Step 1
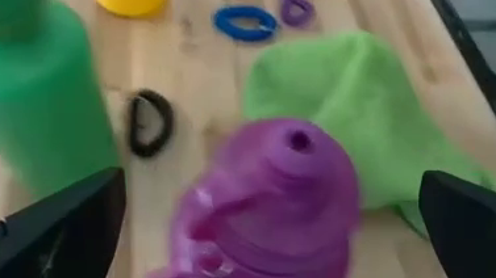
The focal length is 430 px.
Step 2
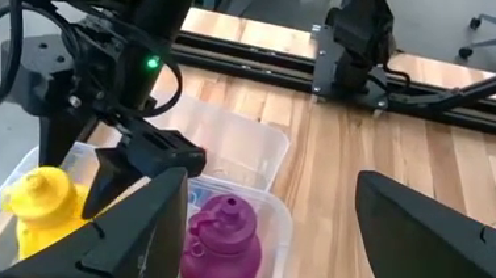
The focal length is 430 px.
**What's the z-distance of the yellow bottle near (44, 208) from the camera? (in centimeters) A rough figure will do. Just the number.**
32

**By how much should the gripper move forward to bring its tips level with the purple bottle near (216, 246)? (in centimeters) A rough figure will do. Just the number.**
18

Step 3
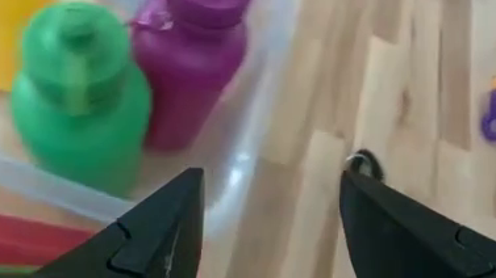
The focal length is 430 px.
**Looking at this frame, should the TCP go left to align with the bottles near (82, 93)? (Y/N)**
Y

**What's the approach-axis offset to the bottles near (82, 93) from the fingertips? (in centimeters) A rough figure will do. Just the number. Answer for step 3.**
7

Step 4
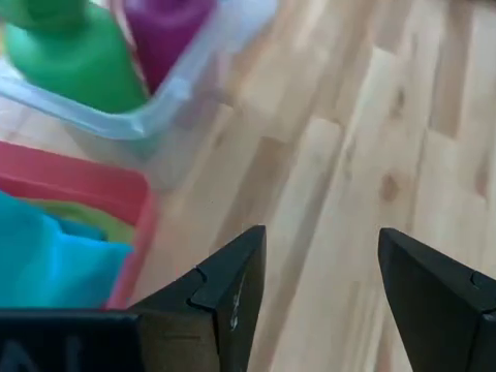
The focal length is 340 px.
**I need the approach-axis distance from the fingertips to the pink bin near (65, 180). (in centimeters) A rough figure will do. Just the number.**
18

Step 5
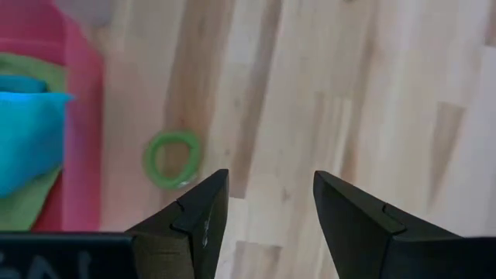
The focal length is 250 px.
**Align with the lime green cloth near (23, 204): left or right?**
left

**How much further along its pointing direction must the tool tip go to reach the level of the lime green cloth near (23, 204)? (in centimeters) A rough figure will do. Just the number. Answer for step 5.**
7

